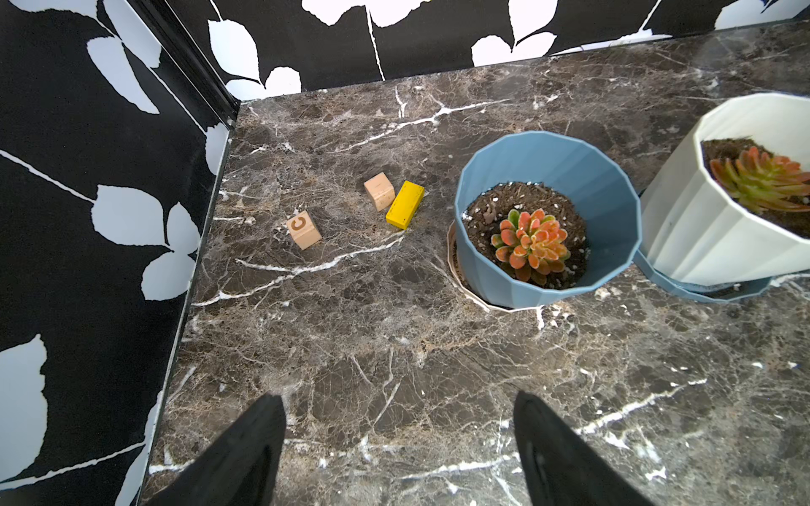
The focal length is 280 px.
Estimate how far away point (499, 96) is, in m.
0.443
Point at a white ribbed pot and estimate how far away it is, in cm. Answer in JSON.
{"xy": [707, 243], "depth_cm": 23.5}
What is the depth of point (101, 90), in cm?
33.0
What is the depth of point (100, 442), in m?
0.297
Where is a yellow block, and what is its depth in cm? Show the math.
Position in the image: (406, 203)
Opposite edges: (394, 225), (416, 184)
Apparent size = sqrt((416 - 394)^2 + (225 - 184)^2) = 47 px
True size ≈ 5.9 cm
Distance from the camera = focal length * true size / apparent size = 280 * 5.9 / 47 = 35.1 cm
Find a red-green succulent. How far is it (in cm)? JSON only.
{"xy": [533, 254], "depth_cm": 24.0}
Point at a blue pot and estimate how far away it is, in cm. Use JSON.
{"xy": [538, 157], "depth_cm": 26.7}
